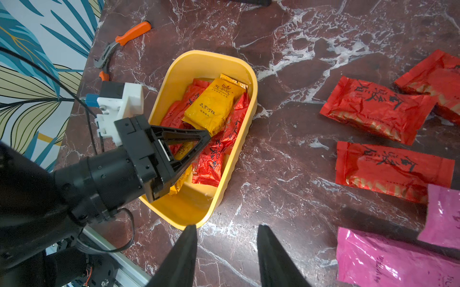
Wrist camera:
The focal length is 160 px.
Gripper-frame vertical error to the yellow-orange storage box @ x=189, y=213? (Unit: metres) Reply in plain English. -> Shift 0.126 m down.
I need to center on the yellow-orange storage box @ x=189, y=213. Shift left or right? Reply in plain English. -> That's left.
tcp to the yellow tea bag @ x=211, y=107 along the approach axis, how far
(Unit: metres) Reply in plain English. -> Approximately 0.184 m.
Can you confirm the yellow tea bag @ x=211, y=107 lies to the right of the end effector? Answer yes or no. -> no
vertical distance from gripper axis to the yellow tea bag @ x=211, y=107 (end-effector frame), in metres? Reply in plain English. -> Looks like 0.019 m up.
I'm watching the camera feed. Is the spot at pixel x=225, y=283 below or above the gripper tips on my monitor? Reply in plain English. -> In the image, the spot at pixel x=225, y=283 is below the gripper tips.
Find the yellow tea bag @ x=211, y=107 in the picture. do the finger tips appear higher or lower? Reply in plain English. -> In the picture, the finger tips appear lower than the yellow tea bag @ x=211, y=107.
